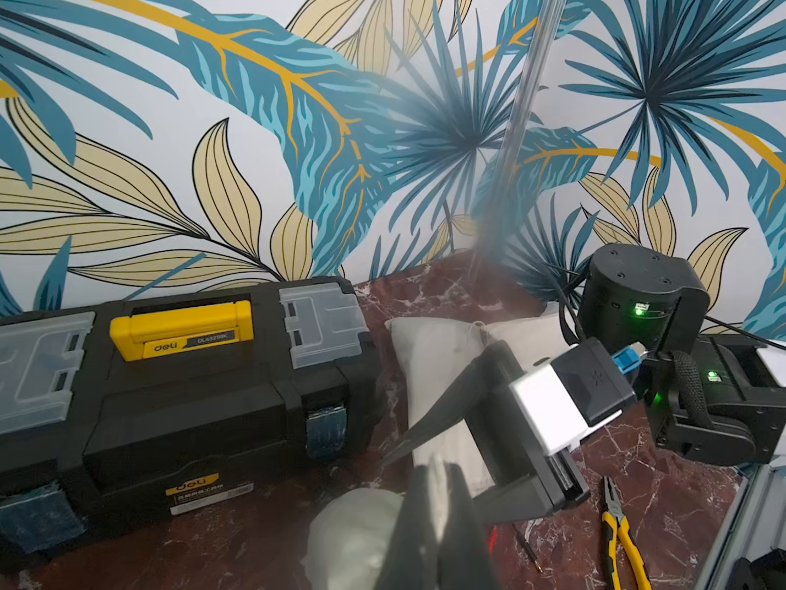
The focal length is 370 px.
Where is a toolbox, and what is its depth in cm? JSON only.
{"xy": [110, 416], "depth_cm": 34.2}
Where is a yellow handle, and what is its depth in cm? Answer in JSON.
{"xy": [628, 542], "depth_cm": 51.2}
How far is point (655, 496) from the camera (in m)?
0.59
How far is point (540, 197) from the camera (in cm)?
91.2
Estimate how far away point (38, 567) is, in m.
0.39
